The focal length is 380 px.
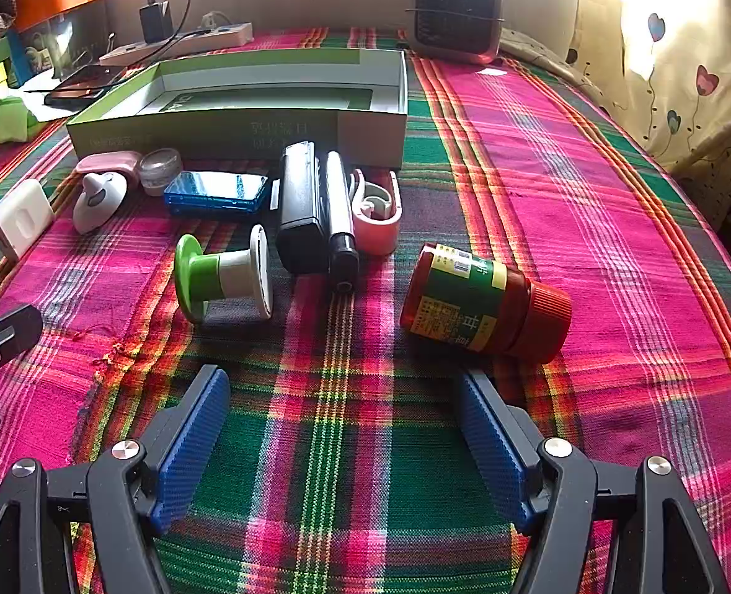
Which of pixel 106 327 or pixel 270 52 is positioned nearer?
pixel 106 327

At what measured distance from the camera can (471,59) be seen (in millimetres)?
386

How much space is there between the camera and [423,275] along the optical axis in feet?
0.384

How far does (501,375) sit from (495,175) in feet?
0.447

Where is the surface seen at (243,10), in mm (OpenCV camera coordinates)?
(-209, -511, 514)

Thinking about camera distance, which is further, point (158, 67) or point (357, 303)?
point (158, 67)

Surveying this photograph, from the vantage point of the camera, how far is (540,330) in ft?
0.379

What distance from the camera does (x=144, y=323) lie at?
135 mm

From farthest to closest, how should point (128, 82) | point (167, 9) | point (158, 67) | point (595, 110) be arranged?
1. point (167, 9)
2. point (595, 110)
3. point (158, 67)
4. point (128, 82)

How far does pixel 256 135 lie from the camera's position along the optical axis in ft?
0.659

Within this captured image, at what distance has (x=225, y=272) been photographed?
12.3cm

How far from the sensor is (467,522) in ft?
0.314

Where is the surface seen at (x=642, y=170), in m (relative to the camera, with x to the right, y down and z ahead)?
(0.237, -0.101, 0.247)

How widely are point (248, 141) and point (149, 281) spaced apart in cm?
10.4

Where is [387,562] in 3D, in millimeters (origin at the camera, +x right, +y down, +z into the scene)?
(8, 74, 88)

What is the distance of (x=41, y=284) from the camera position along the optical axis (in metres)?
0.144

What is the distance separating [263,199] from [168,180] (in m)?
0.064

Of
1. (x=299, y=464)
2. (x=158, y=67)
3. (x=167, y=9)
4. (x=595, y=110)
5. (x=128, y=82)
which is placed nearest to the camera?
(x=299, y=464)

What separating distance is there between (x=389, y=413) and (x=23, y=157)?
406 millimetres

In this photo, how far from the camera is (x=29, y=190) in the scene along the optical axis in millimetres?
150

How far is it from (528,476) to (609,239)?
0.169m

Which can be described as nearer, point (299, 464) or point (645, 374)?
point (299, 464)

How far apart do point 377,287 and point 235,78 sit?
0.277 meters
